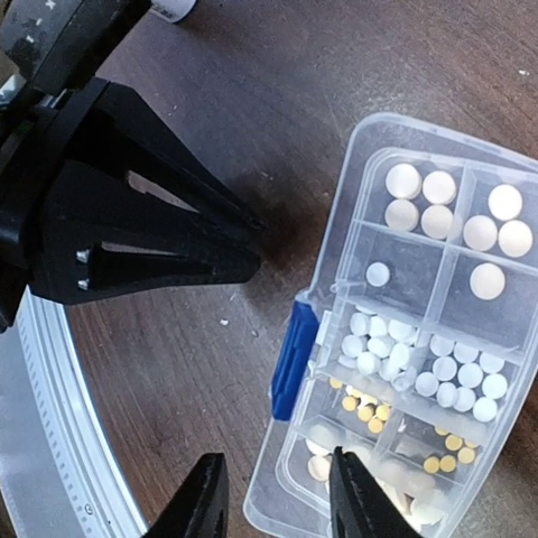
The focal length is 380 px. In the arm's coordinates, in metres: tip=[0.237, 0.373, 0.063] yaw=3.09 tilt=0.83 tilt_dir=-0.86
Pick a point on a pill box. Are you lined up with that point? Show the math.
Pill box: at (432, 481)
Spot straight below the gripper: (351, 430)
Error right in the image ≈ 0.031 m
Error up in the image ≈ -0.017 m
Image right, in the arm's axes = (cos(yaw), sin(yaw)) = (cos(3.09), sin(3.09)) = (-0.999, 0.052)
Image up, in the arm's axes = (-sin(yaw), cos(yaw)) = (-0.052, -0.999)
Move = error right × image right + error up × image up = 0.031 × (-0.999, 0.052) + (-0.017) × (-0.052, -0.999) = (-0.030, 0.019) m
New position = tip + move = (0.237, 0.373) + (-0.030, 0.019) = (0.207, 0.392) m
Length of the move = √((-0.030)² + 0.019²) = 0.036 m
Lined up (within 0.02 m)? 0.036 ≥ 0.02, so no
